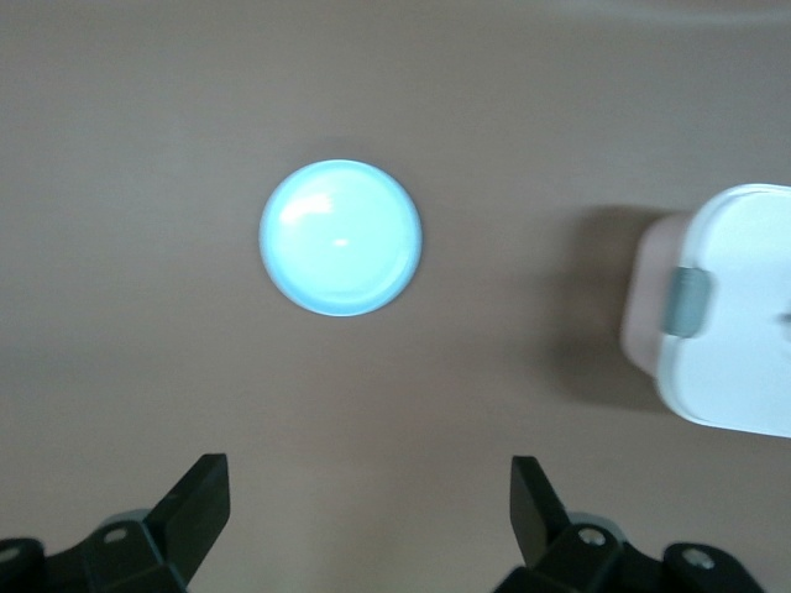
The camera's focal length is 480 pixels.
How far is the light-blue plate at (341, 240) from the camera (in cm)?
57.9
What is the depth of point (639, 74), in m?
0.567
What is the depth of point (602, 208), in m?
0.588
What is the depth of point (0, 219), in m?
0.580
